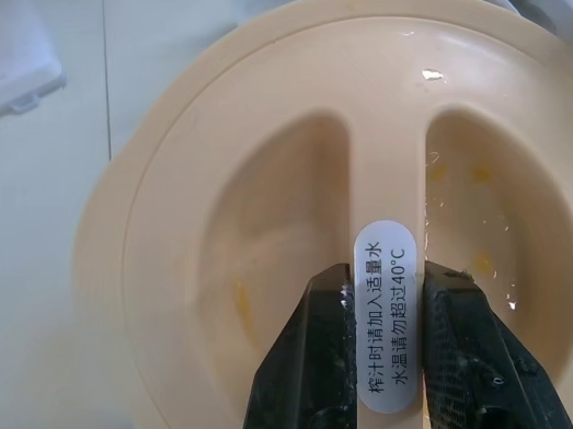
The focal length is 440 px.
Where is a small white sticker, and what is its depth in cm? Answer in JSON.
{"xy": [385, 246], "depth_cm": 8.9}
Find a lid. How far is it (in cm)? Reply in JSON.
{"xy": [422, 109], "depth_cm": 10.1}
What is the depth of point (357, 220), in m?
0.093
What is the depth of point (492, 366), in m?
0.064
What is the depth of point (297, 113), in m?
0.101
